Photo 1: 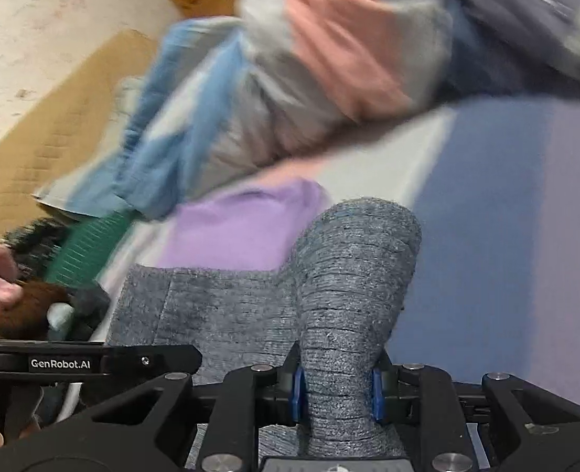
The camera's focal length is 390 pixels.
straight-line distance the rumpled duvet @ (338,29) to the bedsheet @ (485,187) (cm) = 27.4
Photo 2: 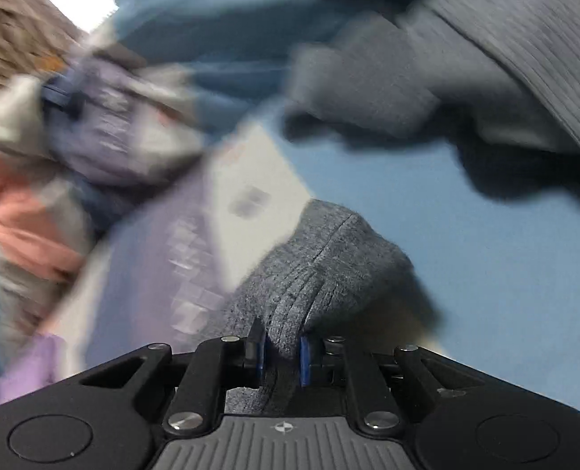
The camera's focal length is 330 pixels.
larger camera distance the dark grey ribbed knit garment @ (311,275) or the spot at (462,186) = spot at (462,186)
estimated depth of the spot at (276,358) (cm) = 11.9
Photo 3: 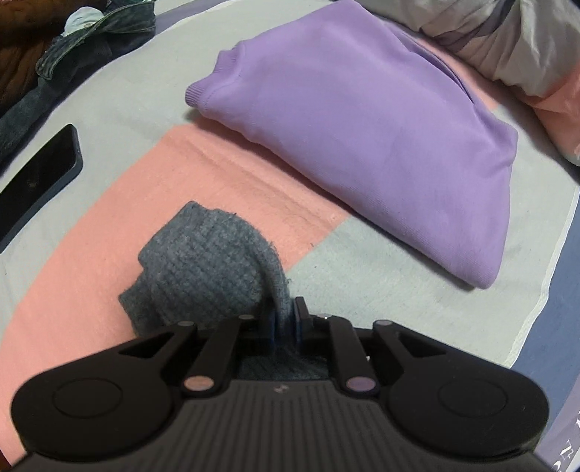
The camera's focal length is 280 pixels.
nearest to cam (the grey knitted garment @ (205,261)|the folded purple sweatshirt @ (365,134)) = grey knitted garment
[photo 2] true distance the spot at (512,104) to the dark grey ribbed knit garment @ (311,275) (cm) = 17.0
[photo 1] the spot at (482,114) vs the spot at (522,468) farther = spot at (482,114)
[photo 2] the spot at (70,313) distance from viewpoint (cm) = 53.8
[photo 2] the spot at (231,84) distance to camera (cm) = 44.3
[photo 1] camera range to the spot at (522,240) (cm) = 26.8
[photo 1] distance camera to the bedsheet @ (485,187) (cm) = 33.4
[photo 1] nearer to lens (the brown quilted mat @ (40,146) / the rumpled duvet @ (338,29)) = rumpled duvet
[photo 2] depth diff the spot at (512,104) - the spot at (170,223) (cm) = -28.7
